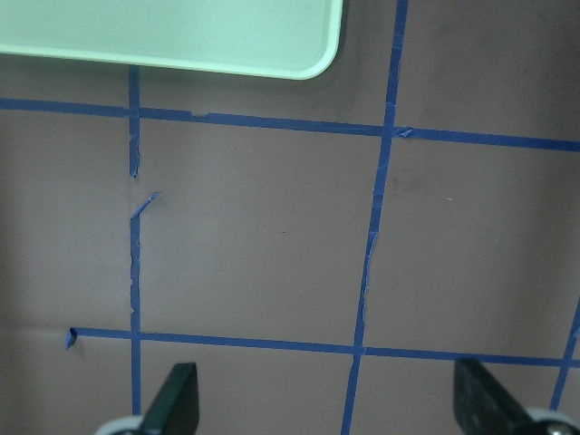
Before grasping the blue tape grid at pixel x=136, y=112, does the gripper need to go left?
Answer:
Yes.
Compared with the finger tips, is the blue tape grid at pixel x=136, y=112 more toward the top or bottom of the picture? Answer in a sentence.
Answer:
The blue tape grid at pixel x=136, y=112 is closer to the top edge than the finger tips.
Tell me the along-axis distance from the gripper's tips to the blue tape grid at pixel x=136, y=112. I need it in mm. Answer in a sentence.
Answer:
The approach-axis offset between the TCP and the blue tape grid at pixel x=136, y=112 is 254 mm.
